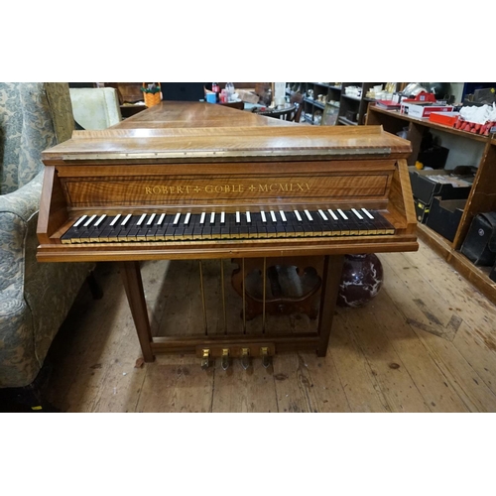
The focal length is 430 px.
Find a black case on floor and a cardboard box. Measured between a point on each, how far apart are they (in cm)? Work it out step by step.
Black case on floor: pixel (445, 216), depth ≈ 208.7 cm
Cardboard box: pixel (436, 186), depth ≈ 212.6 cm
Gap across the image ≈ 15.3 cm
Depth gap = 212.6 - 208.7 = 3.9 cm
Total distance = sqrt(gap across the image^2 + depth gap^2) = sqrt(15.3^2 + 3.9^2) = 15.8 cm
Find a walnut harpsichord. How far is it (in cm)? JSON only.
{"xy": [227, 212], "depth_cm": 125.3}
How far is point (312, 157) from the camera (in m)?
1.217
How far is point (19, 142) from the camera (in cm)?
161.8
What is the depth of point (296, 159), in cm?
121.8
